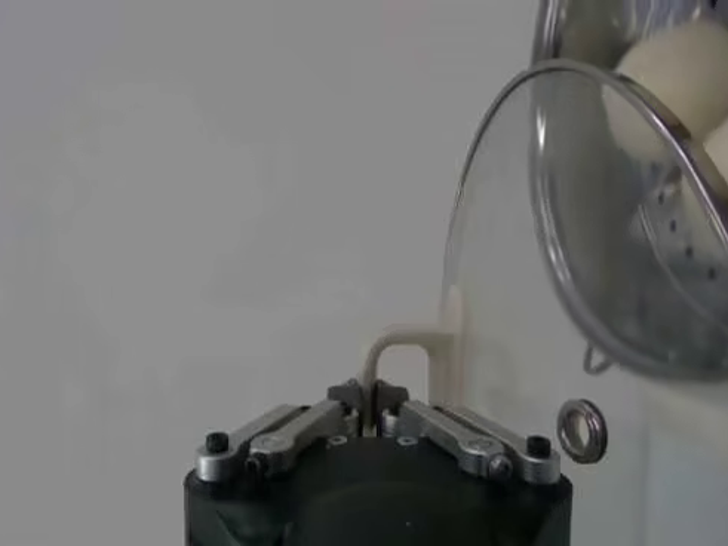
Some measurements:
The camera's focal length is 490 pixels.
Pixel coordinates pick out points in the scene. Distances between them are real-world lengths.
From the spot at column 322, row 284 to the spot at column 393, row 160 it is one hundred fifty millimetres.
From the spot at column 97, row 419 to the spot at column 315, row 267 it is two hundred eighty-five millimetres.
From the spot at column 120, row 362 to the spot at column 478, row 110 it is four hundred sixty-seven millimetres.
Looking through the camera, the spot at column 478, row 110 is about five hundred twenty-eight millimetres away.
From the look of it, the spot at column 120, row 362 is five hundred six millimetres from the camera.
